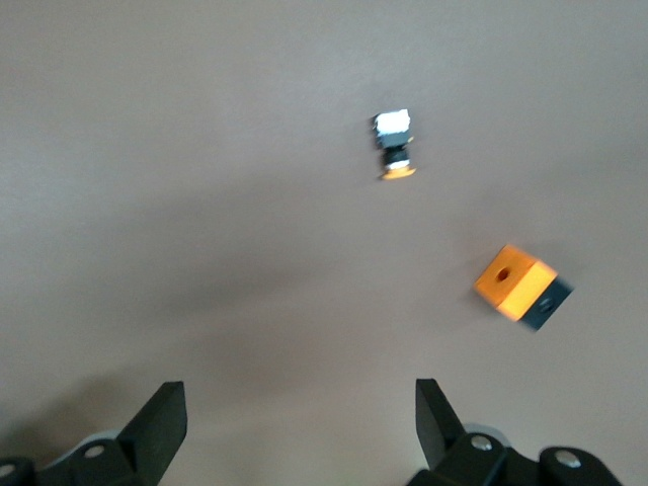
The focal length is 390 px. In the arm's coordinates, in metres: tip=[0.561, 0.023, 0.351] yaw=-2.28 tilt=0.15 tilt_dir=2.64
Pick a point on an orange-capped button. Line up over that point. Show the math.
Orange-capped button: pixel (394, 147)
Going straight down, the gripper lands at: (306, 220)
Gap right in the image ~ 0.107 m
Gap up in the image ~ 0.092 m
Image right, in the arm's axes = (cos(yaw), sin(yaw)) = (cos(-2.28), sin(-2.28)) = (-0.651, -0.759)
Image up, in the arm's axes = (-sin(yaw), cos(yaw)) = (0.759, -0.651)
Move = gap right * image right + gap up * image up = 0.107 * (-0.651, -0.759) + 0.092 * (0.759, -0.651) = (0.000, -0.141) m
Target = tip + move = (0.561, 0.023) + (0.000, -0.141) = (0.561, -0.118) m
Distance to move = sqrt(0.000**2 + (-0.141)**2) = 0.141 m
Already lined up (within 0.02 m)? 0.141 >= 0.02, so no
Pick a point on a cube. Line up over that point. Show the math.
Cube: pixel (515, 285)
Going straight down, the gripper lands at: (306, 220)
Gap right in the image ~ 0.252 m
Gap up in the image ~ -0.070 m
Image right, in the arm's axes = (cos(yaw), sin(yaw)) = (cos(-2.28), sin(-2.28)) = (-0.651, -0.759)
Image up, in the arm's axes = (-sin(yaw), cos(yaw)) = (0.759, -0.651)
Move = gap right * image right + gap up * image up = 0.252 * (-0.651, -0.759) + (-0.070) * (0.759, -0.651) = (-0.217, -0.146) m
Target = tip + move = (0.561, 0.023) + (-0.217, -0.146) = (0.344, -0.123) m
Distance to move = sqrt((-0.217)**2 + (-0.146)**2) = 0.262 m
Already lined up (within 0.02 m)? 0.262 >= 0.02, so no
